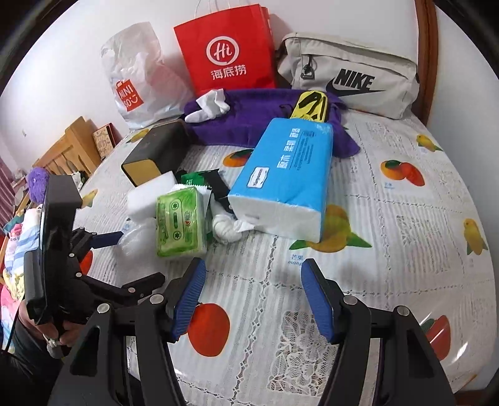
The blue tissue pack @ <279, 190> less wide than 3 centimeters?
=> No.
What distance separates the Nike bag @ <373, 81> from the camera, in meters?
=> 0.289 meters.
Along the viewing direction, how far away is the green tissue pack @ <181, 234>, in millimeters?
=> 189 millimeters.
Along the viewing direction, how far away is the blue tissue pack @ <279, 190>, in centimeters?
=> 16.6 centimeters.
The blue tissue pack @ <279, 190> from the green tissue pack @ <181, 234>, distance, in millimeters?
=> 109 millimeters.
